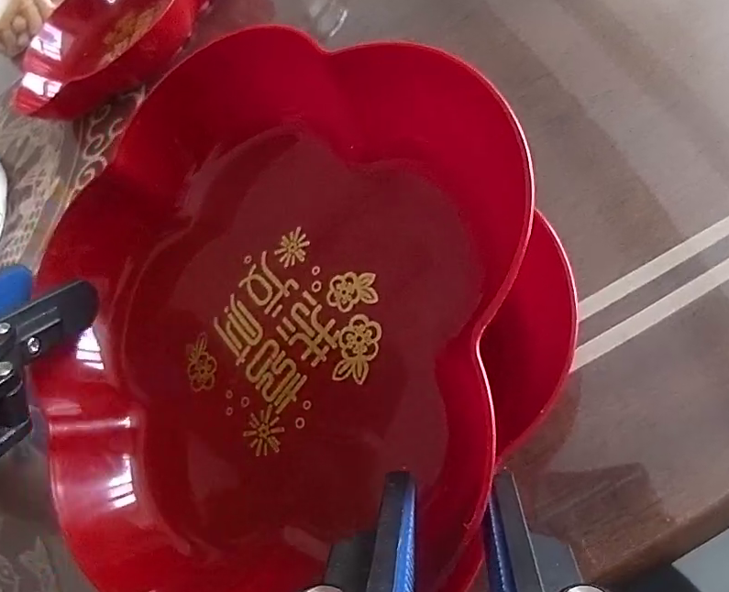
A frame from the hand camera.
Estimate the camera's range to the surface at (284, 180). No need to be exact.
19 centimetres

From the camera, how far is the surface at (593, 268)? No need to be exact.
18 centimetres

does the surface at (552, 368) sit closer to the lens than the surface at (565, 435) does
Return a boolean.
true

